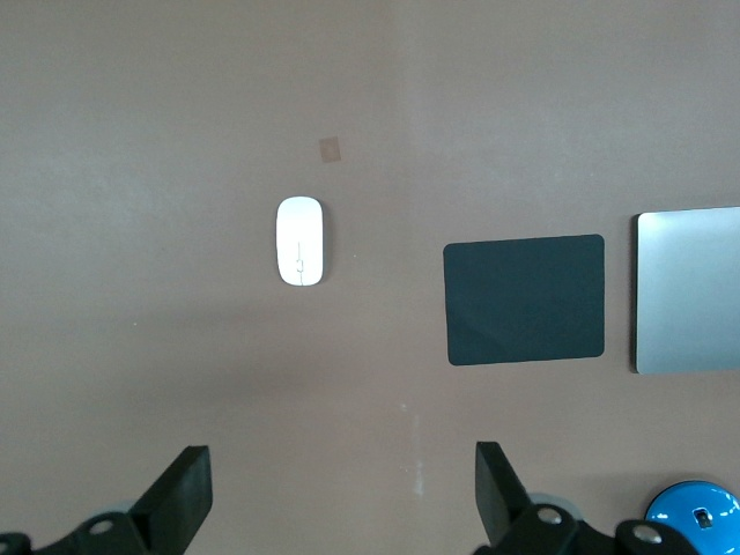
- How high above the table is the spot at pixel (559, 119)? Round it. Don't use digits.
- zero centimetres
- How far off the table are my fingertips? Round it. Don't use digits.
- forty-two centimetres
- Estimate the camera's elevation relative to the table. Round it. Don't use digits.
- fifty-eight centimetres
